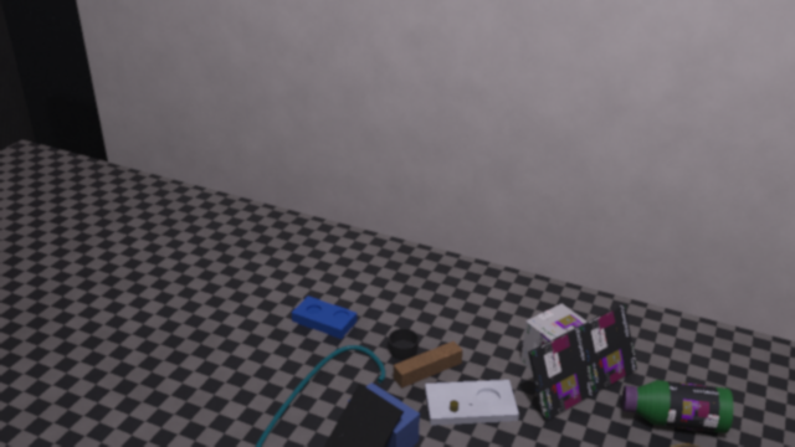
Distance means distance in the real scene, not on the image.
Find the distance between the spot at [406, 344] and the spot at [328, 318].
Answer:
0.111 metres
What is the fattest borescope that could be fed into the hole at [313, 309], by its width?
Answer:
0.021 metres
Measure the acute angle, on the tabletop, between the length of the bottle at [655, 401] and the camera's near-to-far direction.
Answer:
81°
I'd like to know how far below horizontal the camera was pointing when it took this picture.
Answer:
32°
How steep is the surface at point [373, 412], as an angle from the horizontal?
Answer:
43°
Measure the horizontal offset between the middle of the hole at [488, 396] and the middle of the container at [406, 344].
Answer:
0.137 metres
